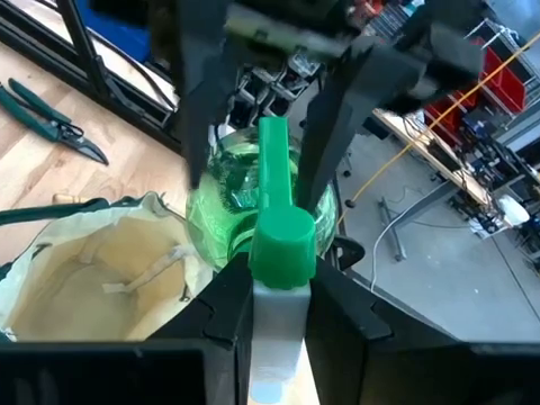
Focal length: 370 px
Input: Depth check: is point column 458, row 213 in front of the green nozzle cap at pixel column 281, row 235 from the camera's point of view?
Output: no
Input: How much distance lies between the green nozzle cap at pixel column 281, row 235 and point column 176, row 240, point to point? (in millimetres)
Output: 289 mm
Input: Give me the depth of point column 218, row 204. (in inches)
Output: 5.5 in
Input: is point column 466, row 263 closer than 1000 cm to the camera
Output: yes
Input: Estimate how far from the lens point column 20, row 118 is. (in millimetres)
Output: 439 mm
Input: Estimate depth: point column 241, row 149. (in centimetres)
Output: 15.0 cm
